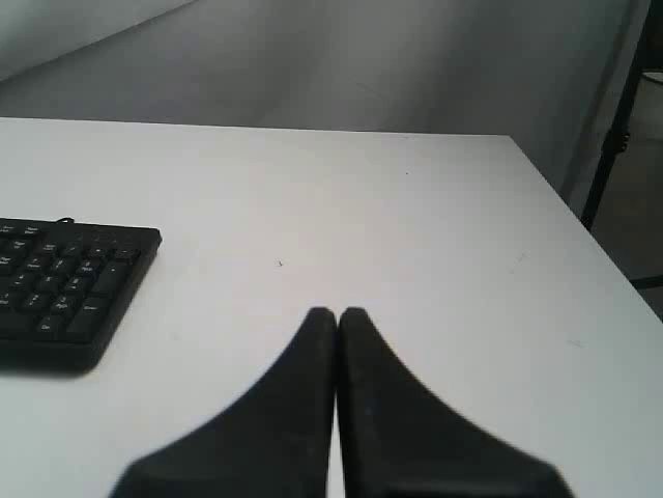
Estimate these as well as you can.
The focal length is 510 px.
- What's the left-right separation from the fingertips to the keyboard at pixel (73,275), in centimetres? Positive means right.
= -17.5
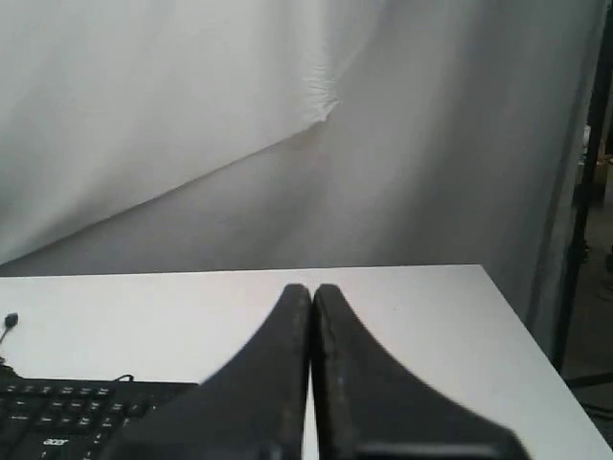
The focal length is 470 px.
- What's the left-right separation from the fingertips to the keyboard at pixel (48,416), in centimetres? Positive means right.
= -23.7
